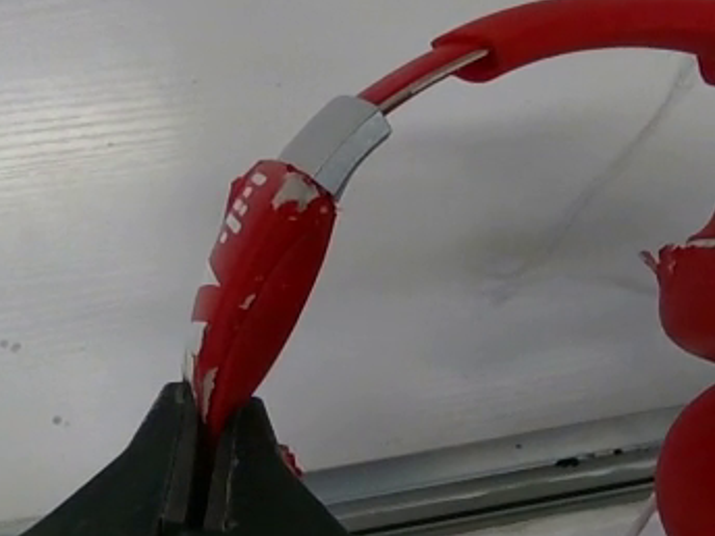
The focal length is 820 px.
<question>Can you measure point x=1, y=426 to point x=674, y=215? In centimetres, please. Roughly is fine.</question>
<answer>Roughly 33 centimetres.</answer>
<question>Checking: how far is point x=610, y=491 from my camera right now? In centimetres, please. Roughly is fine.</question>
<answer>Roughly 42 centimetres.</answer>
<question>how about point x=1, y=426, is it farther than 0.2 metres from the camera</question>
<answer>Yes.</answer>
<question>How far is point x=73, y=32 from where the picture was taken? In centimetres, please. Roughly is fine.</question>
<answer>Roughly 34 centimetres.</answer>
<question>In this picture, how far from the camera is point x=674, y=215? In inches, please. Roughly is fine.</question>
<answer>Roughly 16 inches.</answer>
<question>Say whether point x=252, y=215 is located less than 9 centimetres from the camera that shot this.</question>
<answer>No.</answer>
